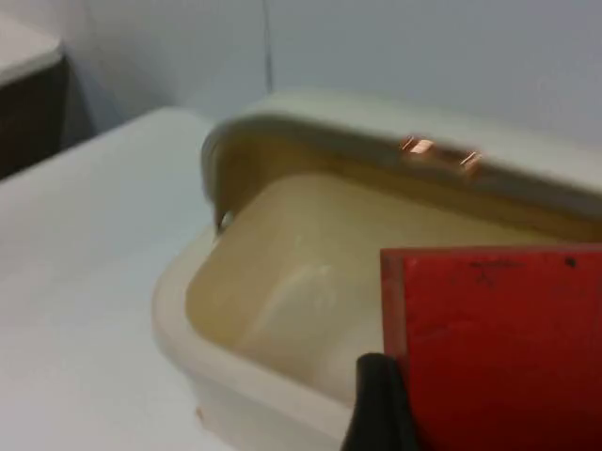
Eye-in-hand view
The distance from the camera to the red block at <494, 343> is 9.7 cm.
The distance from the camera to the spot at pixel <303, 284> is 58.6 cm.
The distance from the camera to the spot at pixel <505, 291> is 9.7 cm.
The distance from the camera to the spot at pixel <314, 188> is 53.2 cm.
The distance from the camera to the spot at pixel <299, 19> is 61.4 cm.
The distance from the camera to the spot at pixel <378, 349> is 53.1 cm.
